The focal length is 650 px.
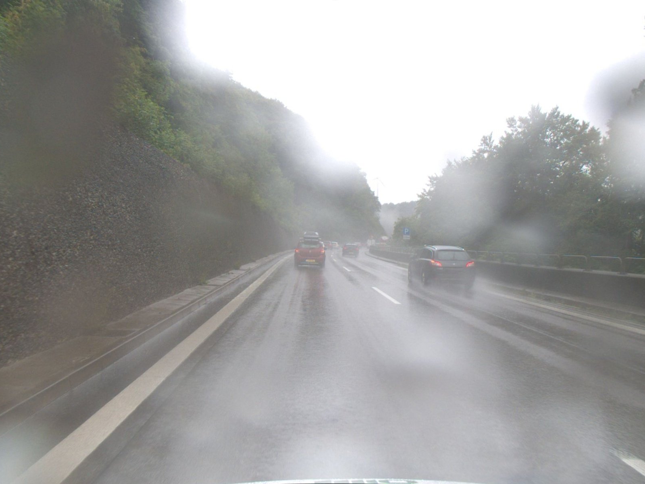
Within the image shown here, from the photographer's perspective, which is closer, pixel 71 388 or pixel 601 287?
pixel 71 388

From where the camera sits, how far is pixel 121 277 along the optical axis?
456 inches

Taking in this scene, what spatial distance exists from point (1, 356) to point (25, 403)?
4.40 feet

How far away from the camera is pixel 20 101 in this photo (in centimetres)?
924

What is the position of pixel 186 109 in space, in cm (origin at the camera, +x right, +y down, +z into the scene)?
(-1238, -1155, 5959)

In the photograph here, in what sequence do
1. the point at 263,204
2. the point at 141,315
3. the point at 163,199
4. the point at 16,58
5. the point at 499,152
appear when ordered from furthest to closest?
the point at 499,152 → the point at 263,204 → the point at 163,199 → the point at 141,315 → the point at 16,58

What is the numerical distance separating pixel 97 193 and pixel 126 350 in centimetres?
397

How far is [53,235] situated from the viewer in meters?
8.93

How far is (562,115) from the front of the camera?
64817mm

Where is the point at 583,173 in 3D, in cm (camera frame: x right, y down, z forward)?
(2210, -551, 5478)

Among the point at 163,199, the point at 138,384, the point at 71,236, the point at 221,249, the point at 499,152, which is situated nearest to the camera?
the point at 138,384

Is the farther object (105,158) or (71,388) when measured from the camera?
(105,158)

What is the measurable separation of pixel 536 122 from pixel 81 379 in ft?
209

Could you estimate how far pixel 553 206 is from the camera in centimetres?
6186

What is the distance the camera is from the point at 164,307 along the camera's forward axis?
12.7 m

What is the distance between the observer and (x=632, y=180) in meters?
40.0

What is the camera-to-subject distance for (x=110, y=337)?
9.14m

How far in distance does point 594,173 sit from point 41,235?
4955cm

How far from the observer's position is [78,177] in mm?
10832

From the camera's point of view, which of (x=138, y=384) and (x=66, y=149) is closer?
(x=138, y=384)

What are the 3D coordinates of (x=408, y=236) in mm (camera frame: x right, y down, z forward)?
(7252, -399, 54409)

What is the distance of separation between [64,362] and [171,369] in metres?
1.19

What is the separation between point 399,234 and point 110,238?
4421 cm
